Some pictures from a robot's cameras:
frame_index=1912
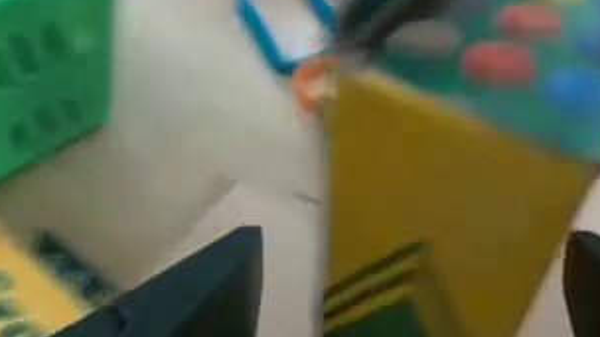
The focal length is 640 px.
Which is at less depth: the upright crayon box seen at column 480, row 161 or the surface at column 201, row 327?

The upright crayon box seen at column 480, row 161

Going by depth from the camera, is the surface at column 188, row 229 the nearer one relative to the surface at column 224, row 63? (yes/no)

Yes

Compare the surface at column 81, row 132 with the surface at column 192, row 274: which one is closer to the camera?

The surface at column 192, row 274

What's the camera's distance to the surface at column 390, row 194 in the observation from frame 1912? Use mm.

66 millimetres

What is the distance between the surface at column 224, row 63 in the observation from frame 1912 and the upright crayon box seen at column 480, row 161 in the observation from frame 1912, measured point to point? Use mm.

162 millimetres

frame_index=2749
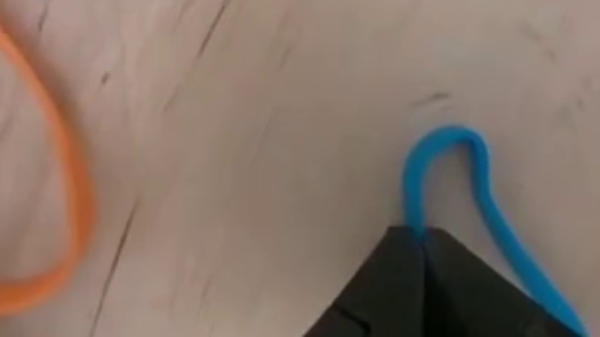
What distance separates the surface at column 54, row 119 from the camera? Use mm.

94 millimetres

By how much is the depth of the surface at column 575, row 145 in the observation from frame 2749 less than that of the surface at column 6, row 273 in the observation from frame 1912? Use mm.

25 millimetres

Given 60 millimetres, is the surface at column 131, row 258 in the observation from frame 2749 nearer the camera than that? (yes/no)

No

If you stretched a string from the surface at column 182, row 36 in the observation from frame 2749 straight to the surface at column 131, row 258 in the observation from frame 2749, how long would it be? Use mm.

34 millimetres

